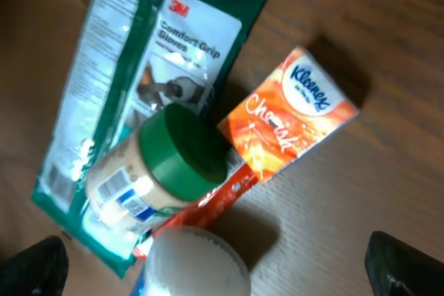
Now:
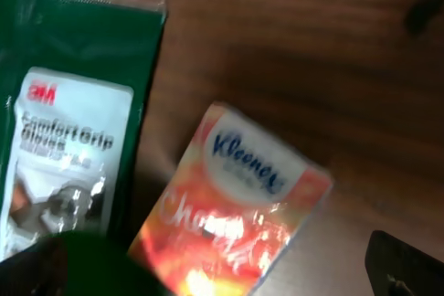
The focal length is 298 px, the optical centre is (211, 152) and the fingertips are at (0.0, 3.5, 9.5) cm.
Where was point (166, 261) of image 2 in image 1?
[242, 135]
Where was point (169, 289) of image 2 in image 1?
[238, 152]
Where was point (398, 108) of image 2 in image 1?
[422, 77]
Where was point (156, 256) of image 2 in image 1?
[236, 131]
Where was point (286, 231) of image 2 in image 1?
[320, 134]
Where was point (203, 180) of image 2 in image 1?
[279, 92]
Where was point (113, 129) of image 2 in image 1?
[222, 46]
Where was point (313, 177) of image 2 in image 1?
[347, 106]
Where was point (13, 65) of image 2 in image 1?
out of view
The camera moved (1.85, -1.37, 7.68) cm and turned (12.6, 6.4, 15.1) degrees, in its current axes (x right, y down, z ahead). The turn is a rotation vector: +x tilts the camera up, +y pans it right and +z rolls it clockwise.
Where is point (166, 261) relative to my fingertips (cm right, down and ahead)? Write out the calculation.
Match in image 1: (242, 135)
Lens distortion: small
Without the rotation = (242, 135) rotated by (-12.6, -6.4, -15.1) degrees = (212, 197)
Parallax in y = 197 − 261 = -64 px
Pixels from centre = 197 − 152 = 45 px
Depth = (focal length × move down − pixels from centre × move ahead) / parallax = (298 × (-1.37) − 45 × 7.68) / (-64) = (-408.26 − 345.6) / (-64) = -753.86 / (-64) = 11.8 cm
Right of the camera = (x − centre x) × depth / focal length = (166 − 211) × 11.8 / 298 = -1.8 cm
Down from the camera = (y − centre y) × depth / focal length = (261 − 152) × 11.8 / 298 = 4.3 cm
From the fingertips = (right, down, depth) − fingertips = (-1.8, 4.3, 11.8) − (0.0, 3.5, 9.5) = (-1.8, 0.8, 2.3) cm
Between the fingers? no
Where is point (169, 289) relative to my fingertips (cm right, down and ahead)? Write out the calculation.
Match in image 1: (238, 152)
Lens distortion: small
Without the rotation = (238, 152) rotated by (-12.6, -6.4, -15.1) degrees = (213, 215)
Parallax in y = 215 − 289 = -74 px
Pixels from centre = 215 − 152 = 63 px
Depth = (focal length × move down − pixels from centre × move ahead) / parallax = (298 × (-1.37) − 63 × 7.68) / (-74) = (-408.26 − 483.84) / (-74) = -892.1 / (-74) = 12.1 cm
Right of the camera = (x − centre x) × depth / focal length = (169 − 211) × 12.1 / 298 = -1.7 cm
Down from the camera = (y − centre y) × depth / focal length = (289 − 152) × 12.1 / 298 = 5.6 cm
From the fingertips = (right, down, depth) − fingertips = (-1.7, 5.6, 12.1) − (0.0, 3.5, 9.5) = (-1.7, 2.1, 2.6) cm
Between the fingers? no
